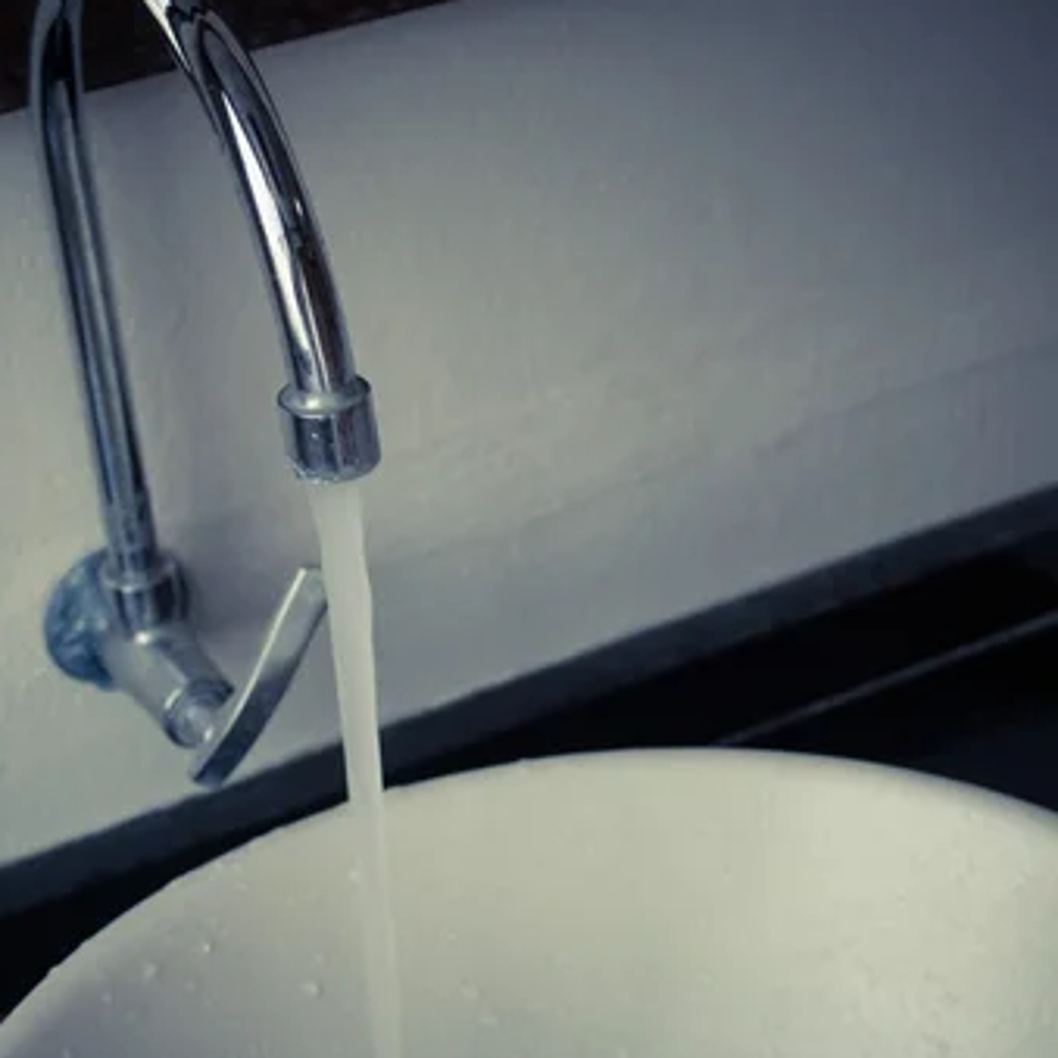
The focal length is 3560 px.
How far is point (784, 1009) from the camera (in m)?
1.025
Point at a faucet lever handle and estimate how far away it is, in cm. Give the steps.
Location: (260, 685)
Opposite edges: (201, 784), (319, 569)
Size in pixels = sqrt((319 - 201)**2 + (784 - 569)**2) = 245 px
Physical size ~ 6.9 cm
Depth = focal length * physical size / size in pixels = 3560 * 6.9 / 245 = 100.3 cm
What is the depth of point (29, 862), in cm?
110.5
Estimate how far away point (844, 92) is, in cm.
115.1
